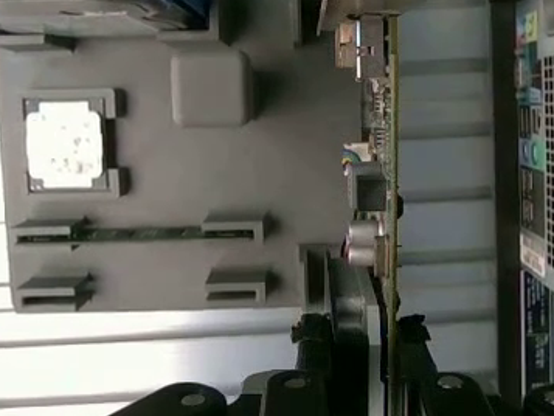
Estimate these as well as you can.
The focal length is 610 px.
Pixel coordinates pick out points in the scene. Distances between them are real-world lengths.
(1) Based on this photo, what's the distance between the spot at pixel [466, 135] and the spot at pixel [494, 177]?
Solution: 3.1 centimeters
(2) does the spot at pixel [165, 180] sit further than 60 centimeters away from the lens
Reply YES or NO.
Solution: NO
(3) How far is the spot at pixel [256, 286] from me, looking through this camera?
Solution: 36.1 centimeters
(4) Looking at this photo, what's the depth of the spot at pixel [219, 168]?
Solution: 37.5 centimeters
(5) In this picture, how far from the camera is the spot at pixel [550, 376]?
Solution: 37.2 centimeters
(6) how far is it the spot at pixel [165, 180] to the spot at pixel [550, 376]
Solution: 26.4 centimeters
